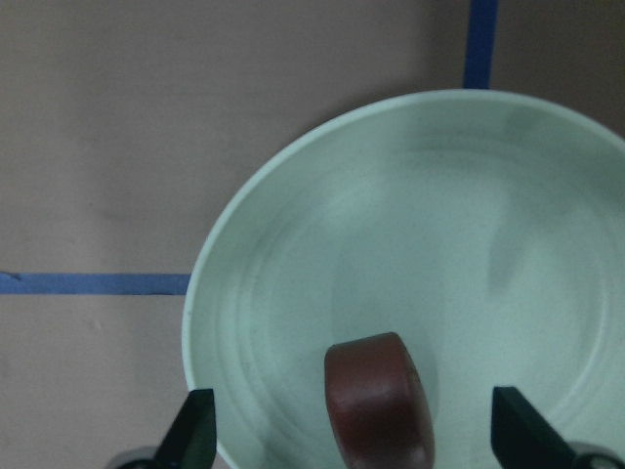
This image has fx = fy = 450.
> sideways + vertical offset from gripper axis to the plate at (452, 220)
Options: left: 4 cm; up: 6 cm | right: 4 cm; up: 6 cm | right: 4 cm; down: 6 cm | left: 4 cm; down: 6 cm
right: 4 cm; up: 6 cm
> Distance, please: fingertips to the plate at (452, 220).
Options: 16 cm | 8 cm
8 cm
